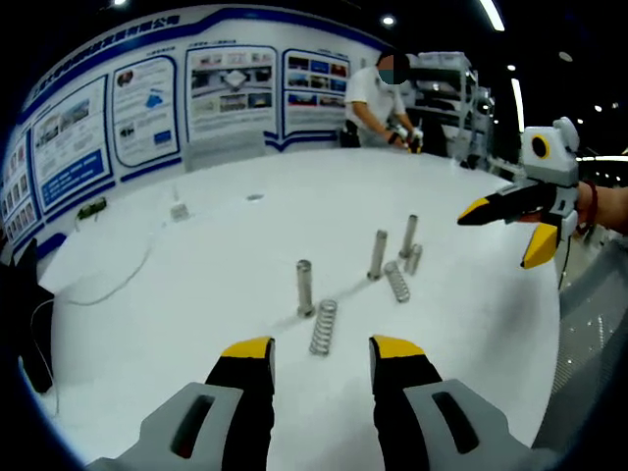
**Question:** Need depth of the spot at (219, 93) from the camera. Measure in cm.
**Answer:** The depth is 146.7 centimetres.

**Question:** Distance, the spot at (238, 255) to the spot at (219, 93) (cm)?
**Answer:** I get 205.2 centimetres.

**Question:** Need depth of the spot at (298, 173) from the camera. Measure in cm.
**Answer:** 63.8 centimetres.

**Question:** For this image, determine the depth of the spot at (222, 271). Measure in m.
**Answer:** About 0.236 metres from the camera.

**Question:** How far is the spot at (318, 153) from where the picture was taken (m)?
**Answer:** Maybe 1.030 metres.

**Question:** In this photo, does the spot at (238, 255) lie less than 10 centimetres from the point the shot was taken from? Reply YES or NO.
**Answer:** NO

